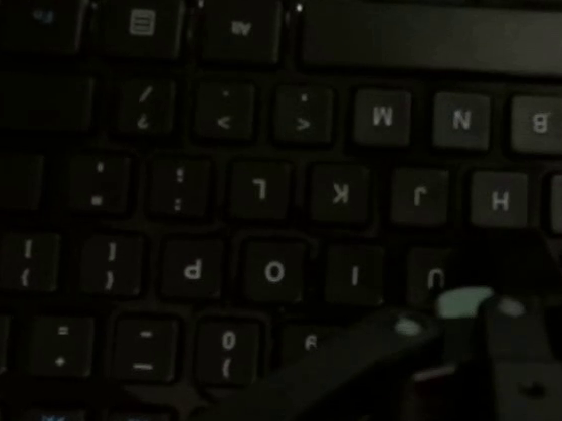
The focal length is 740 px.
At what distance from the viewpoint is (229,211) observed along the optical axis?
175mm

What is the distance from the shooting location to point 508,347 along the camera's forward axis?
111 mm

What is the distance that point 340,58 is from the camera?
0.175m

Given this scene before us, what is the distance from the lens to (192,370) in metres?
0.173

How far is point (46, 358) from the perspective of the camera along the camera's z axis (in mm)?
176

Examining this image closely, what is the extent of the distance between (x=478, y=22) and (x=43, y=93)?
0.105 meters

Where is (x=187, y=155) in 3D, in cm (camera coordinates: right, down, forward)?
(-2.2, -1.3, 17.9)

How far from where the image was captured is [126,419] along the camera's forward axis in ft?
0.564

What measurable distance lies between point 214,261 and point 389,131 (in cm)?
5.1

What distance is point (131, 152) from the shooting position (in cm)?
18.2

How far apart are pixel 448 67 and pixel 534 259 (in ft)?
0.175

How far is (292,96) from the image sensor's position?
176 millimetres

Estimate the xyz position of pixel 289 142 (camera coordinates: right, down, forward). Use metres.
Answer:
(0.002, -0.016, 0.175)

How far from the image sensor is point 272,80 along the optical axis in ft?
0.588

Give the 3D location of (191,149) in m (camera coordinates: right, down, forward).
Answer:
(-0.021, -0.015, 0.180)

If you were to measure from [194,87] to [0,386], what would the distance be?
0.267 feet

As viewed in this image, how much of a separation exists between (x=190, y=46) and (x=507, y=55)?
77mm

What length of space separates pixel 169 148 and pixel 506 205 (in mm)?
81
